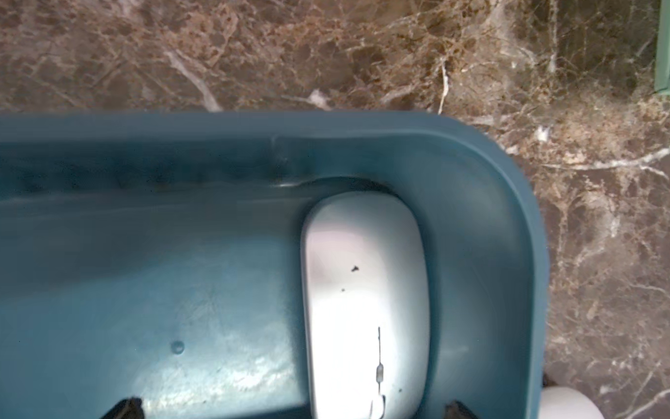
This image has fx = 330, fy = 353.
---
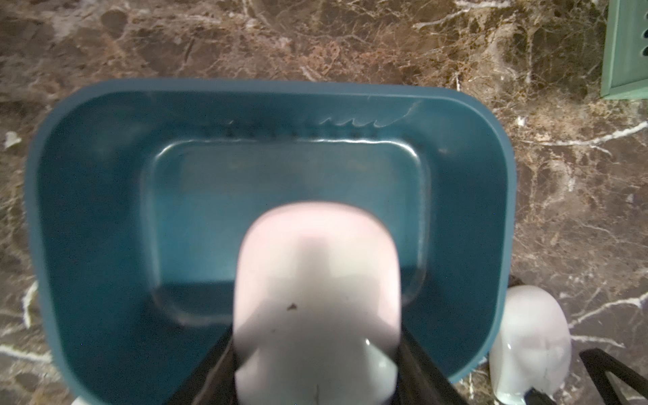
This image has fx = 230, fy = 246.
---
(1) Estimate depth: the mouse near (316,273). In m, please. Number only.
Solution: 0.07
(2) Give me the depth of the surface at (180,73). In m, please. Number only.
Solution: 0.16
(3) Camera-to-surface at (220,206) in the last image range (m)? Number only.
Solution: 0.17
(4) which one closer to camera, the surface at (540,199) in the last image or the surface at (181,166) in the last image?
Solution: surface at (181,166) in the last image
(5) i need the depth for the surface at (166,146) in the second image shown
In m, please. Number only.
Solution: 0.16
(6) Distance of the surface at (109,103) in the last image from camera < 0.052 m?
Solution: No.
